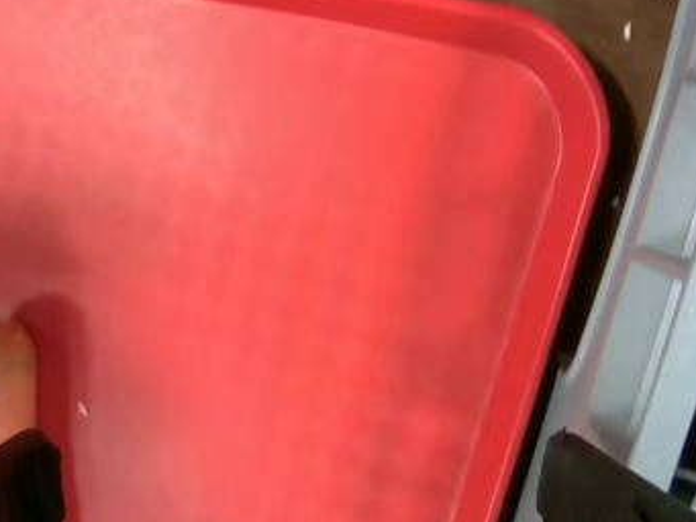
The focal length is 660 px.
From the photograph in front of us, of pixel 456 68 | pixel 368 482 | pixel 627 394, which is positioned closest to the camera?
pixel 627 394

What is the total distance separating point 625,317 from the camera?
0.195 metres

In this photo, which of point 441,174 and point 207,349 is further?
point 207,349

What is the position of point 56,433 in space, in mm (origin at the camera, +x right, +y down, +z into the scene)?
(-139, 82, 310)

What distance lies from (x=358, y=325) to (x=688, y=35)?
154 mm

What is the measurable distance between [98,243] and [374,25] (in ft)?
0.508

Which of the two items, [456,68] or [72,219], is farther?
[72,219]

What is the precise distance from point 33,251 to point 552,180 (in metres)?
0.231

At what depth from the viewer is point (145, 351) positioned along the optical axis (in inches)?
11.63

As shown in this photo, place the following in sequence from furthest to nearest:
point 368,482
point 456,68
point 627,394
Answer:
point 368,482, point 456,68, point 627,394

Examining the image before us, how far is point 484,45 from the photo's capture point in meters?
0.250

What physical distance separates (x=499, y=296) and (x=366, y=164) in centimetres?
7.3

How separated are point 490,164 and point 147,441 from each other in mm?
193

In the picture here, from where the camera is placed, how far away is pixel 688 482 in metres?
0.227

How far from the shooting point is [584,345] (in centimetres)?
24.4

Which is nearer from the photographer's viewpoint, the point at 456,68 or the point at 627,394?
the point at 627,394

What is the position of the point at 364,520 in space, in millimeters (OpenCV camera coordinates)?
(6, 108, 282)

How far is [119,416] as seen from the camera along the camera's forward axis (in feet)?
0.989

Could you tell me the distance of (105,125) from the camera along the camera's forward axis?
288 millimetres

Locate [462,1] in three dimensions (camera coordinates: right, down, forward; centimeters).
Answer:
(4.2, -9.5, 24.0)

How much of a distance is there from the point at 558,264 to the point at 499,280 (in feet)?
0.081

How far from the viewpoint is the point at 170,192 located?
11.21 inches

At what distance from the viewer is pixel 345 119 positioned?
0.872 ft
